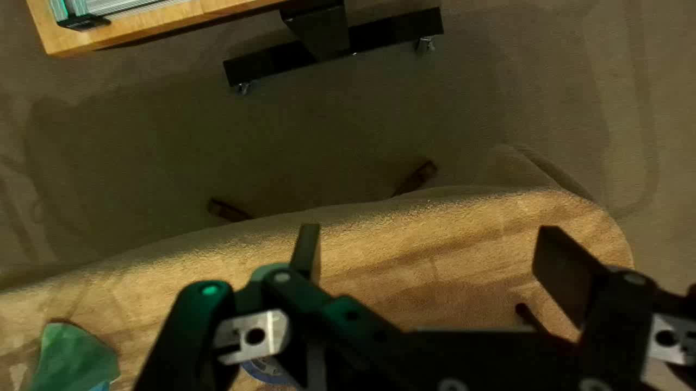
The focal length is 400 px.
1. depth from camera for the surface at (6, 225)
The depth is 134 centimetres.
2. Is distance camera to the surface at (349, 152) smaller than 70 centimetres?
No
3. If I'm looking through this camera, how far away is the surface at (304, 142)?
That's 126 centimetres.
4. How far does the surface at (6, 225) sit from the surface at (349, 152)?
Close to 118 centimetres.
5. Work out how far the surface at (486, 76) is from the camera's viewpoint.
About 121 centimetres from the camera.
